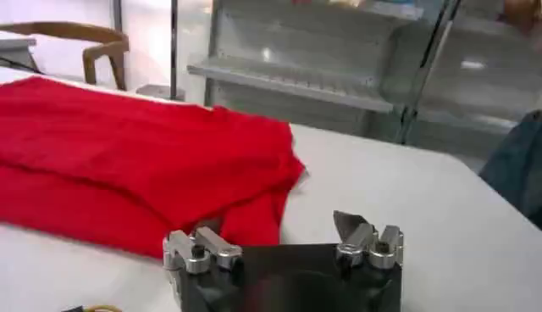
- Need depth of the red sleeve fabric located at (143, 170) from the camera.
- 32 centimeters
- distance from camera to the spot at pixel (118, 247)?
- 22 centimeters
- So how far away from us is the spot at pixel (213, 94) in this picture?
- 161 centimeters
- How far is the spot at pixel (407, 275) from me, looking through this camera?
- 25 centimeters
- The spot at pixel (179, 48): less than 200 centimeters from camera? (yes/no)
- yes
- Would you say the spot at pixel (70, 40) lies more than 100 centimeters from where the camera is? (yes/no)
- yes
